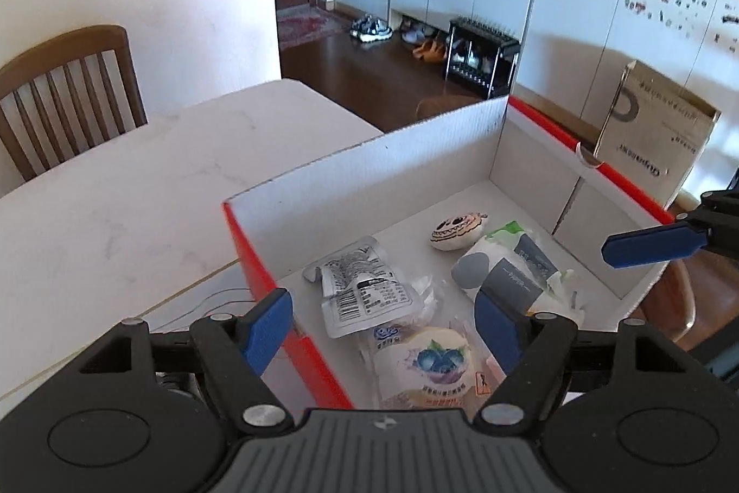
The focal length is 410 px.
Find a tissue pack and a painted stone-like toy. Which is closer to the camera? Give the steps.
Tissue pack: pixel (513, 271), depth: about 29.9 cm
Painted stone-like toy: pixel (456, 227), depth: about 34.3 cm
Compare the depths: 29.9 < 34.3
Closer to the camera: tissue pack
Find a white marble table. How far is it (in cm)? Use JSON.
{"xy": [117, 206], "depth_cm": 38.9}
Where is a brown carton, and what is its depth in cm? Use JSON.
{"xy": [654, 140], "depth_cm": 138.1}
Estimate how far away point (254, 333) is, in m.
0.105
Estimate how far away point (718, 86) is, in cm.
118.2
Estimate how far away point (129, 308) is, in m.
0.305
